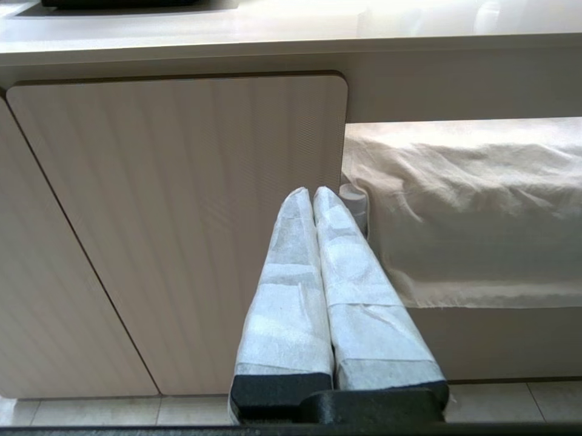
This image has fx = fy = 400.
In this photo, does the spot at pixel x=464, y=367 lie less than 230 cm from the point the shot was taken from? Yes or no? yes
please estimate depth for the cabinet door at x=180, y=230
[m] 0.624 m
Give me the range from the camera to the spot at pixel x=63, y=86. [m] 0.456 m
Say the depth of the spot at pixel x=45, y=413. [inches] 40.6 in
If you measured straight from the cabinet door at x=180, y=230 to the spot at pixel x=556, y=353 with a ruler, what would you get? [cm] 94.0 cm
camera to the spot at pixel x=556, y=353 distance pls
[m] 0.967 m
